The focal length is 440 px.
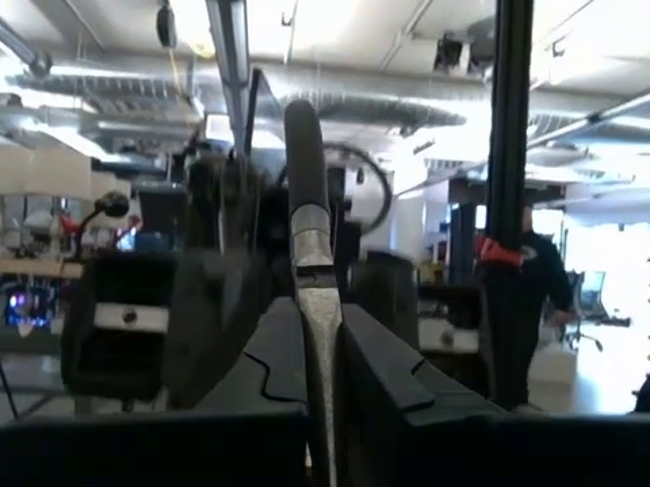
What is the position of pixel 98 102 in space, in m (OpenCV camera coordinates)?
(-2.429, -1.516, 4.524)

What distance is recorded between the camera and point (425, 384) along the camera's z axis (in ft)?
0.216

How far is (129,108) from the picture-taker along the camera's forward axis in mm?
4662

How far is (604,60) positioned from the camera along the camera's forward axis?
384.4cm

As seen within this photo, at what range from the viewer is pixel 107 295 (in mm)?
183

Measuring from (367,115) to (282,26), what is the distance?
130.6cm

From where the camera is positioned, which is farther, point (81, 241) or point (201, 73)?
point (201, 73)

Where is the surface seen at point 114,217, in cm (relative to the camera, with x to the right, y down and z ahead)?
(-92.9, -11.6, 186.9)

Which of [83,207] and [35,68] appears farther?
[35,68]

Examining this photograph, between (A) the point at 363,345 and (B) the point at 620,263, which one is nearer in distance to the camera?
(A) the point at 363,345

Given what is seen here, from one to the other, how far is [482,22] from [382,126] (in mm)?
1455

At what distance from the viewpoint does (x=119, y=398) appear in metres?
0.168

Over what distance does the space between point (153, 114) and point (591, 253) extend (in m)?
4.812

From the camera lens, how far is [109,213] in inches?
72.16

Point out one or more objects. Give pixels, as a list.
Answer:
- dark handles (304, 177)

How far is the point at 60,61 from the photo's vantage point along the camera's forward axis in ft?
13.376

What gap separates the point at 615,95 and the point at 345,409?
5.260m

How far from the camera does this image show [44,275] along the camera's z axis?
67.22 inches
